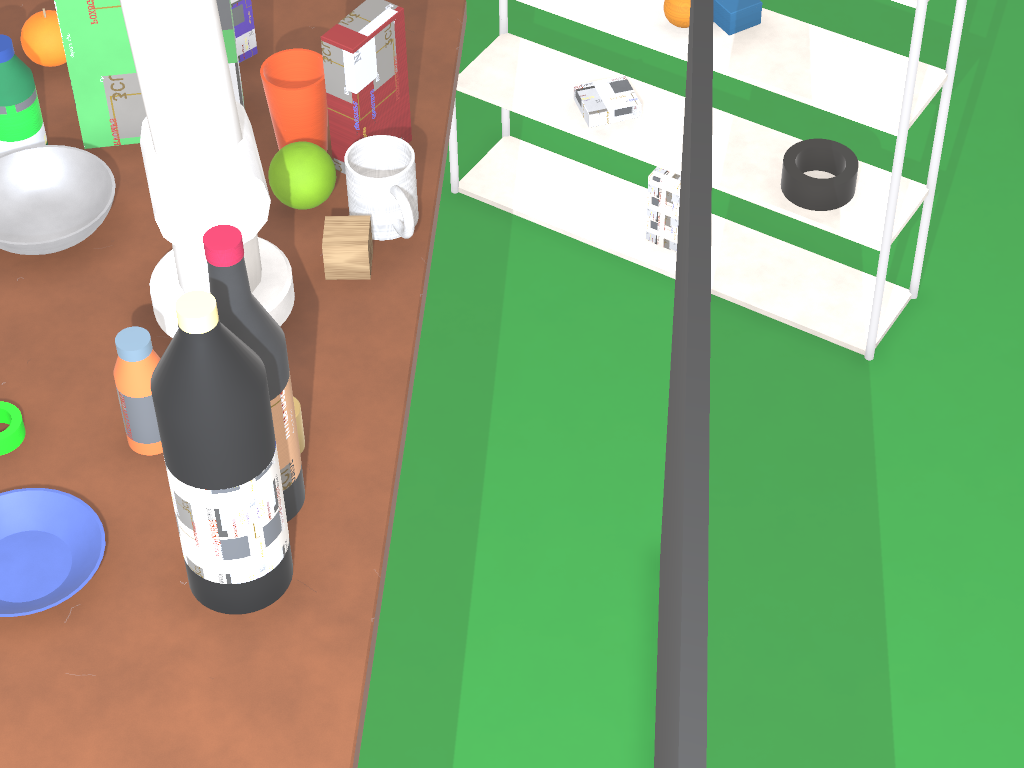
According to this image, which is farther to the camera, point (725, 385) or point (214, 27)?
point (725, 385)

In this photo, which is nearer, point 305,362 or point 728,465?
point 305,362

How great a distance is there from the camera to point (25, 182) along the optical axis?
2.109 metres

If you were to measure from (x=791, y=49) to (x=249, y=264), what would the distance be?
1.383m

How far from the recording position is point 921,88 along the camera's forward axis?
9.943 feet

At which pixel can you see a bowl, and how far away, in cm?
(51, 198), 210.9 cm

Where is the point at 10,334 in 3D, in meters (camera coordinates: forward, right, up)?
(1.980, -0.470, 0.046)

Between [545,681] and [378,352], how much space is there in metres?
1.014

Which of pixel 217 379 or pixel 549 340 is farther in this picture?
pixel 549 340

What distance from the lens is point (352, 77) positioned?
203.3 cm

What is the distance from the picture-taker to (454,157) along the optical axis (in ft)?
11.525

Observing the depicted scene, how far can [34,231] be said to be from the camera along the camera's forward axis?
207.5cm

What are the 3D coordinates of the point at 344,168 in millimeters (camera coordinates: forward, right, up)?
(2129, -169, 217)

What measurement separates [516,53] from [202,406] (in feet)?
6.507

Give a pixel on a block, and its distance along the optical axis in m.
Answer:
(347,247), 1.996 m

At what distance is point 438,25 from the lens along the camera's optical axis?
7.577ft

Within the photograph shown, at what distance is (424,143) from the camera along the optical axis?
7.113ft

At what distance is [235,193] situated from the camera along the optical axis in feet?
6.050

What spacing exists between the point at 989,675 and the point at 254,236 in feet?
4.619
